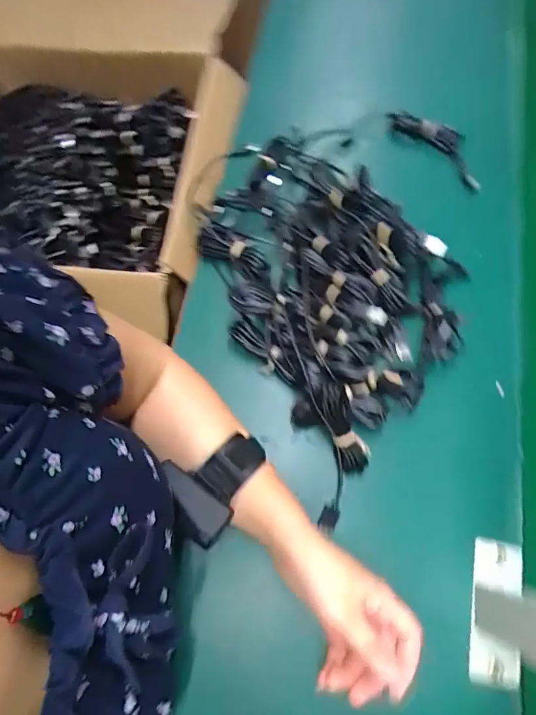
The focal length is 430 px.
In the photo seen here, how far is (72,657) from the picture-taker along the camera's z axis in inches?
7.88

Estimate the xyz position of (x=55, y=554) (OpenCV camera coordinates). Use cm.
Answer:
(-10.1, 9.4, 20.6)

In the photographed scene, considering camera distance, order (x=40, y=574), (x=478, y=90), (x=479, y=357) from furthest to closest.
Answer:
(x=478, y=90) → (x=479, y=357) → (x=40, y=574)

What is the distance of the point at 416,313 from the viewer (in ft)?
1.479

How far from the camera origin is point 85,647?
0.204 metres

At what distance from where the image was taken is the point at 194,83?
0.656 m

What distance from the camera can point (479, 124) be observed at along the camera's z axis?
112.7cm

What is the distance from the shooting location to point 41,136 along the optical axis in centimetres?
66.8

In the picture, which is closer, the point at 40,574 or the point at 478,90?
the point at 40,574

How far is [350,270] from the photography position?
1.432 ft

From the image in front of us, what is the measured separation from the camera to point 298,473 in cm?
42.2

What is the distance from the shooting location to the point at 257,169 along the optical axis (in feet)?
1.646

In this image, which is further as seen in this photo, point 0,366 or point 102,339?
point 102,339

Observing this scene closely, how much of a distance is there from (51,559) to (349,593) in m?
0.212

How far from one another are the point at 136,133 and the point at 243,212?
0.276m

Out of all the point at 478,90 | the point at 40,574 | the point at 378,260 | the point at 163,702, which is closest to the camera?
the point at 40,574

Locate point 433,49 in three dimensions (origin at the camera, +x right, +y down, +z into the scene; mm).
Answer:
(329, -611, 861)

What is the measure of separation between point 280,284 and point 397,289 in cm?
11.9

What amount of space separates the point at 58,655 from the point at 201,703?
34.4cm

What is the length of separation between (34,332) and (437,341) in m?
0.330

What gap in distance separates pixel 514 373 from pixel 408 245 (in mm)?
317

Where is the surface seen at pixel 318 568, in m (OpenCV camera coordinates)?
(0.037, 0.157, 0.323)

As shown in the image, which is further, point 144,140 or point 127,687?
point 144,140
